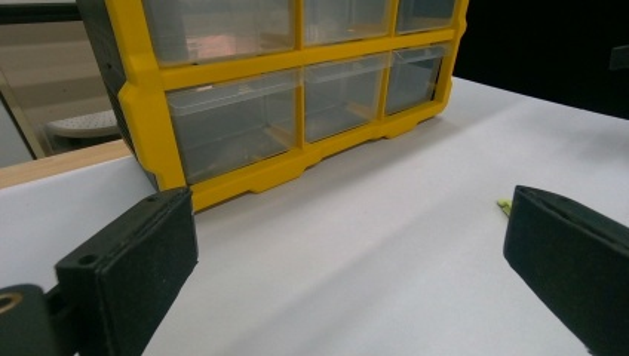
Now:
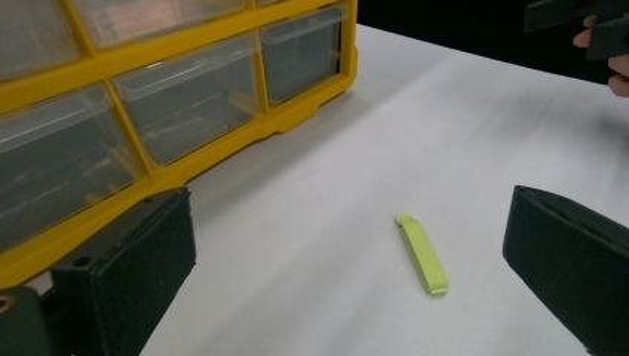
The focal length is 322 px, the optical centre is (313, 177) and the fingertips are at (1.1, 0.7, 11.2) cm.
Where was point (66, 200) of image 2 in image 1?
[239, 156]
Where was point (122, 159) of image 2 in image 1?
[275, 135]
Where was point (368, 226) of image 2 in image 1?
[474, 204]
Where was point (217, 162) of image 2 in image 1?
[343, 149]
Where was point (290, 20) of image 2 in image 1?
[410, 49]
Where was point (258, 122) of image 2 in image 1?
[375, 124]
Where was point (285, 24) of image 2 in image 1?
[407, 51]
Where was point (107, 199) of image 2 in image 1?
[266, 160]
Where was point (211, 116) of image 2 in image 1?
[334, 119]
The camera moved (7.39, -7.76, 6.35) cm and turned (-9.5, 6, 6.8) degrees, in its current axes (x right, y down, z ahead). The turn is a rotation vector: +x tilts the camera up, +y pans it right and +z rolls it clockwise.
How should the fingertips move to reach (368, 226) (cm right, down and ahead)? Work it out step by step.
In image 1: (474, 204)
Lens distortion: small
Corrected for the turn = (474, 204) rotated by (9.5, -6, -6.8) degrees = (433, 134)
Parallax in y = 134 − 226 = -92 px
Pixels from centre = 134 − 177 = -43 px
Depth = (focal length × move down − pixels from centre × move ahead) / parallax = (322 × (-7.76) − (-43) × 6.35) / (-92) = (-2498.72 − (-273.05)) / (-92) = -2225.67 / (-92) = 24.2 cm
Right of the camera = (x − centre x) × depth / focal length = (368 − 313) × 24.2 / 322 = 4.1 cm
Down from the camera = (y − centre y) × depth / focal length = (226 − 177) × 24.2 / 322 = 3.7 cm
Offset = (right, down, depth) − fingertips = (4.1, 3.7, 24.2) − (1.1, 0.7, 11.2) = (3.0, 3.0, 13.0) cm
Would closing now pinch that exact spot? no
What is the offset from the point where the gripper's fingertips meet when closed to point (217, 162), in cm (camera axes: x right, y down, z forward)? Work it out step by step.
In image 1: (343, 149)
Lens distortion: small
Corrected for the turn = (343, 149) rotated by (9.5, -6, -6.8) degrees = (303, 93)
Parallax in x = 303 − 217 = 86 px
Pixels from centre = 303 − 313 = -10 px
Depth = (focal length × move right − pixels from centre × move ahead) / parallax = (322 × 7.39 − (-10) × 6.35) / 86 = (2379.58 − (-63.5)) / 86 = 2443.08 / 86 = 28.4 cm
Right of the camera = (x − centre x) × depth / focal length = (217 − 313) × 28.4 / 322 = -8.5 cm
Down from the camera = (y − centre y) × depth / focal length = (162 − 177) × 28.4 / 322 = -1.3 cm
Offset = (right, down, depth) − fingertips = (-8.5, -1.3, 28.4) − (1.1, 0.7, 11.2) = (-9.6, -2.0, 17.2) cm
Would closing now pinch that exact spot? no
